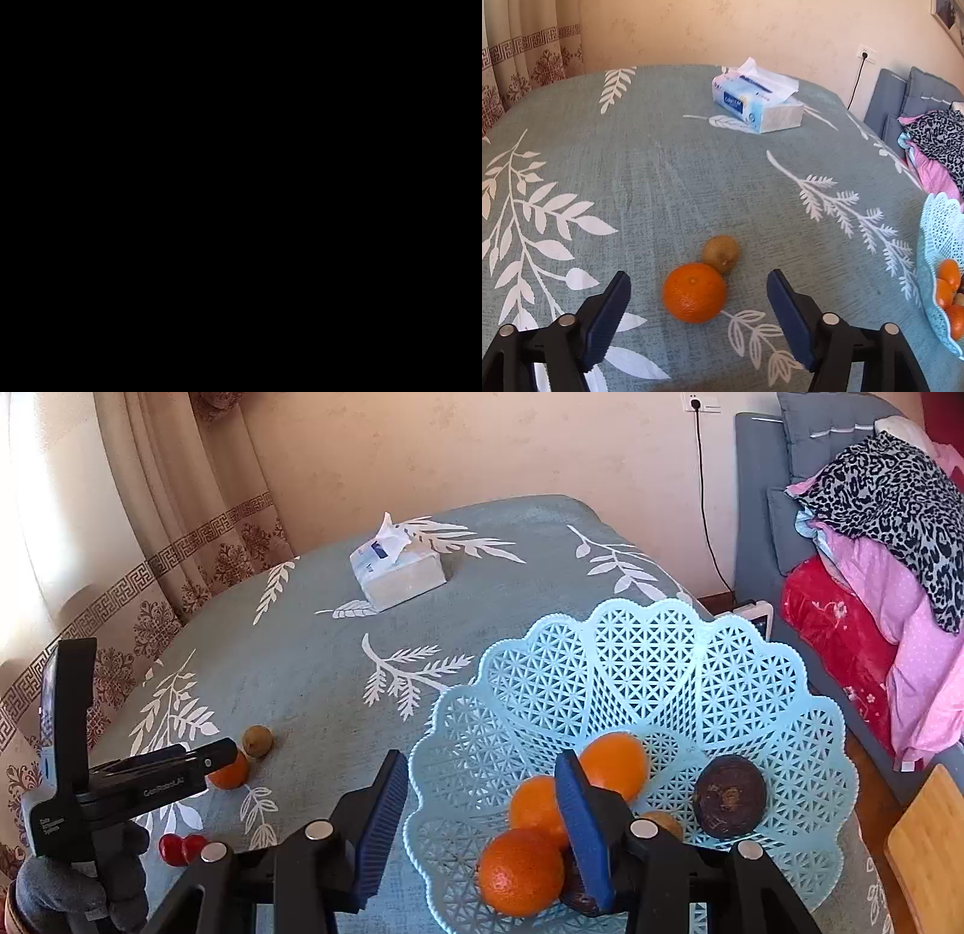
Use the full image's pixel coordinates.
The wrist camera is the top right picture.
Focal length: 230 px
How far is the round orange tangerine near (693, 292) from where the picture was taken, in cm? 12.2
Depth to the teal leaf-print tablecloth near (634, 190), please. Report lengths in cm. 20.5
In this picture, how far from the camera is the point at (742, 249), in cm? 18.1
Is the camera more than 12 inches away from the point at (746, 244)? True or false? false
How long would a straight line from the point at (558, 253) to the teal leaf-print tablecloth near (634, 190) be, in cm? 9.2
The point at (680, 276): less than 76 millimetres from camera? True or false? false
